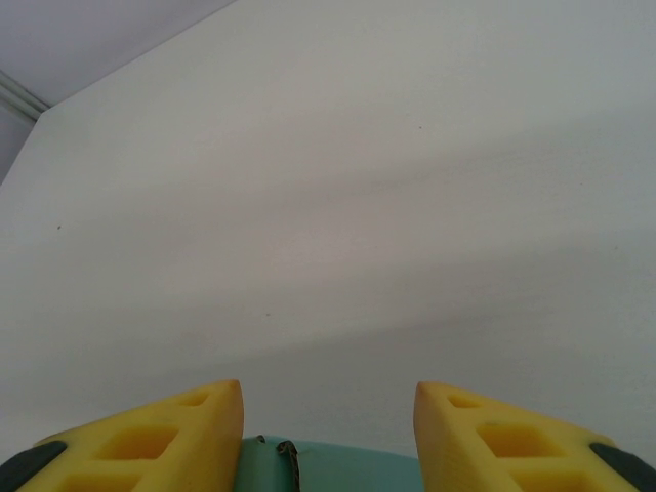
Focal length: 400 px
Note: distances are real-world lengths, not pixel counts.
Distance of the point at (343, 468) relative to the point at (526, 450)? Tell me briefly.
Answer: Around 11.8 centimeters, point to point.
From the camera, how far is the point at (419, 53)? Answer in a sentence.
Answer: Its depth is about 27.0 centimeters.
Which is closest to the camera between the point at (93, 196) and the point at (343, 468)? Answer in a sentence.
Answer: It looks like the point at (343, 468) is nearer.
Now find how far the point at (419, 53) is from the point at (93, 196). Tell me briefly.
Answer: Estimated: 35.0 centimeters.
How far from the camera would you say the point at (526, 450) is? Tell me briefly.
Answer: Maybe 7.2 centimeters.
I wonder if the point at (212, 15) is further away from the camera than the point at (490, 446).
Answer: Yes.
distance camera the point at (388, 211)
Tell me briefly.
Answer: Around 22.3 centimeters.
